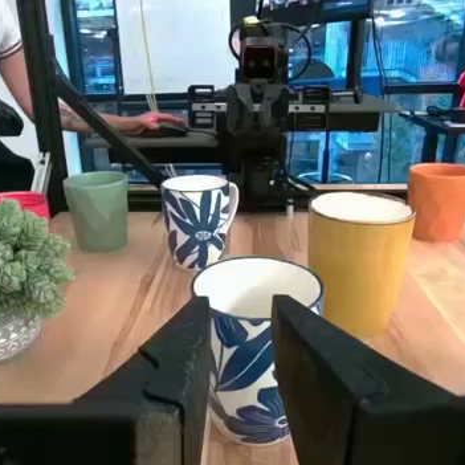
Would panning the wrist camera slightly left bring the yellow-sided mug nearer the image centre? no
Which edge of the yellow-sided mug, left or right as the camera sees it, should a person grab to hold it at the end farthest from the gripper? right
